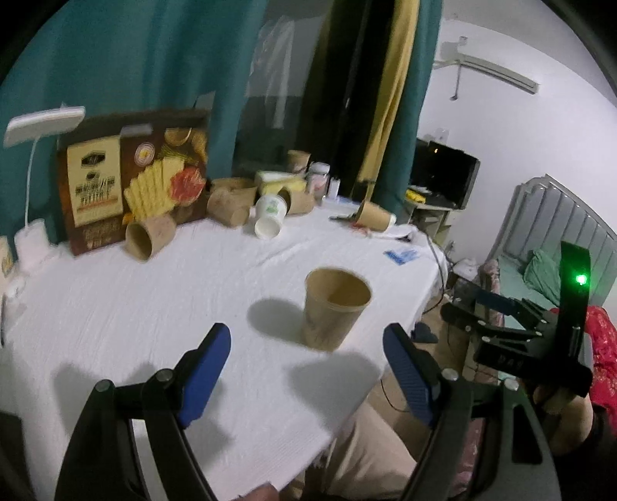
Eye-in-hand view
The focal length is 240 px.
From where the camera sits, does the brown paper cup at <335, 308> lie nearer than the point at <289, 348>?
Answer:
yes
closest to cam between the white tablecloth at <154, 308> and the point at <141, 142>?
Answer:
white tablecloth at <154, 308>
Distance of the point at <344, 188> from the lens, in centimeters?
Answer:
121.0
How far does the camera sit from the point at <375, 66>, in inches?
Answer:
34.7
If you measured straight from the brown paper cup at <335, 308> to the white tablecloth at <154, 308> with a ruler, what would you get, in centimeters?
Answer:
24.2
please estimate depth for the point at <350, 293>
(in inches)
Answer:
11.2
